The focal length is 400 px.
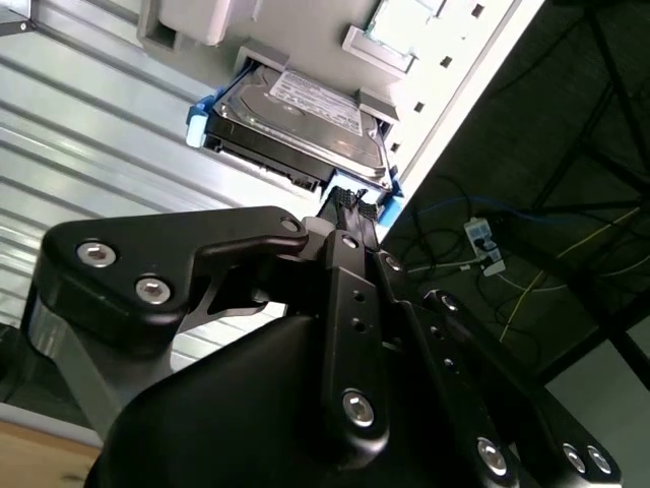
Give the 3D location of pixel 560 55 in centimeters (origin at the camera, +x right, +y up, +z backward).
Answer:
(60.7, 47.9, -101.9)

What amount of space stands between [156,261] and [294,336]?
0.031 metres

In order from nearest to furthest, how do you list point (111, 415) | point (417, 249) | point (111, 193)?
point (111, 415), point (111, 193), point (417, 249)

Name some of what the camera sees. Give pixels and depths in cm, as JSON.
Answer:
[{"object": "power strip", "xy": [482, 243], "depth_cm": 131.4}, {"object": "dark floor", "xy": [564, 112], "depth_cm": 109.0}, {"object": "ribbed metal table", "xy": [92, 142], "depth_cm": 36.4}, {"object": "pale grey holder", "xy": [184, 22], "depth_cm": 18.0}, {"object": "disk", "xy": [306, 113], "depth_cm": 23.4}]

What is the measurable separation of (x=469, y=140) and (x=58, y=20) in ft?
3.466

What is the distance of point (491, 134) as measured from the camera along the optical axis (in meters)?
1.138

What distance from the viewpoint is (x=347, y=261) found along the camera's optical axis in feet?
0.371

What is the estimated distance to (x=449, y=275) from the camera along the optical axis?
1.408 m

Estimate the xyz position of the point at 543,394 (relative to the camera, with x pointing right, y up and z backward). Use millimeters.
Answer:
(54, -37, -97)

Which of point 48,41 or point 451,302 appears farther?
point 48,41

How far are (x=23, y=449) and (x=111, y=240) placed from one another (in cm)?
111.7

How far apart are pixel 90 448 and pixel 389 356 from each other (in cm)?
108.8

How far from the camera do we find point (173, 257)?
80mm

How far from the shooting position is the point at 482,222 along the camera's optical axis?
4.191ft

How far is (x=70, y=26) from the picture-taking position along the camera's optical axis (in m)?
0.313

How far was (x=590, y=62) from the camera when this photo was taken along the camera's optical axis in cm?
102.3

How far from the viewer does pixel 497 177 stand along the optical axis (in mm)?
1204

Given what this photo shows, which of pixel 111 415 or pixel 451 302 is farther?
pixel 451 302
